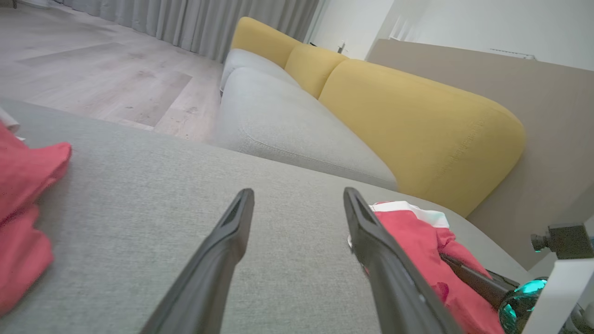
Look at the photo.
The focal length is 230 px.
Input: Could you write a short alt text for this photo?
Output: A robot gripper reaches over a grey surface with red cloth on either side, in front of a grey and yellow sofa.
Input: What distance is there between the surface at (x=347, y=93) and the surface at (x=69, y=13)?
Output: 2946 mm
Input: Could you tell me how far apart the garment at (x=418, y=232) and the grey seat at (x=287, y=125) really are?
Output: 462 mm
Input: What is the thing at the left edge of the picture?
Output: It is a piece of red fabric, only partly in view.
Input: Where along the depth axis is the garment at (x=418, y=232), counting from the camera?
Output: 267 mm
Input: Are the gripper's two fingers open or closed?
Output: Open
